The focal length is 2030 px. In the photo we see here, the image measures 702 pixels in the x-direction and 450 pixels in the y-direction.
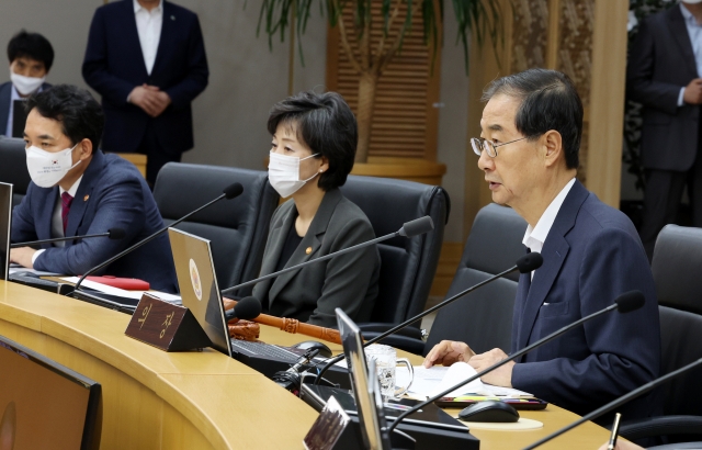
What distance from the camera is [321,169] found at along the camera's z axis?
18.0 ft

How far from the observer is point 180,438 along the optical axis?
9.41ft

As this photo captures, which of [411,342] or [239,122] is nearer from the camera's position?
[411,342]

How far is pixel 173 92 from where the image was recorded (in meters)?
10.2

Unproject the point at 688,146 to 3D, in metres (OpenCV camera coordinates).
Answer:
(1.49, -0.35, 8.99)

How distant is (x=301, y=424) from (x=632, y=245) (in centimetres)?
113

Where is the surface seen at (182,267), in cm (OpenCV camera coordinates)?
(-30, 7, 359)

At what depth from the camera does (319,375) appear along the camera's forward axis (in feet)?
9.91

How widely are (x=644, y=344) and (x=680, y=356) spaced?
1.27 ft

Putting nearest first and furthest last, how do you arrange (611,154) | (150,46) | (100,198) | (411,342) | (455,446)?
(455,446) → (411,342) → (100,198) → (611,154) → (150,46)

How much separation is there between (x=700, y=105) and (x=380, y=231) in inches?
155

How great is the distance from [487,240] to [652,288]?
142cm

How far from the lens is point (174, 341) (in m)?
3.35

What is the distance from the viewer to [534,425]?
9.70 ft

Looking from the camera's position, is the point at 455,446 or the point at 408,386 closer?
the point at 455,446

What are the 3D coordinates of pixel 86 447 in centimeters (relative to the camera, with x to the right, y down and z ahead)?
(-32, 27, 243)

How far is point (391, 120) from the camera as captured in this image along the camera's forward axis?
444 inches

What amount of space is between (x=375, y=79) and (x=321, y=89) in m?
1.33

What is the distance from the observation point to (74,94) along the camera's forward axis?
6.21 m

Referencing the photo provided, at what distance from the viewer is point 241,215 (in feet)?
20.1

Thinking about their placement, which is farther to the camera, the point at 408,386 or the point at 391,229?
the point at 391,229

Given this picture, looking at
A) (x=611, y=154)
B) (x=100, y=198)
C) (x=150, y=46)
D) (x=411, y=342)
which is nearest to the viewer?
(x=411, y=342)

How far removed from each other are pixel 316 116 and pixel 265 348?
1840 millimetres
